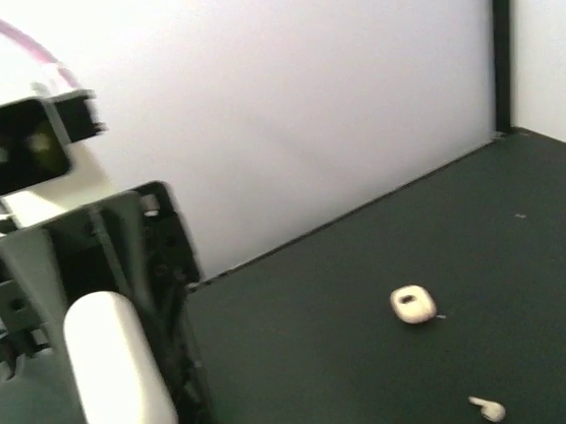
Along the camera's viewing axis, the point at x=444, y=2 is 76.1 cm out.
distance from the point at x=444, y=2 to the point at x=261, y=395 is roughly 69.9 cm
The point at x=210, y=95 lies at a distance from the point at x=505, y=48 of about 56.0 cm.
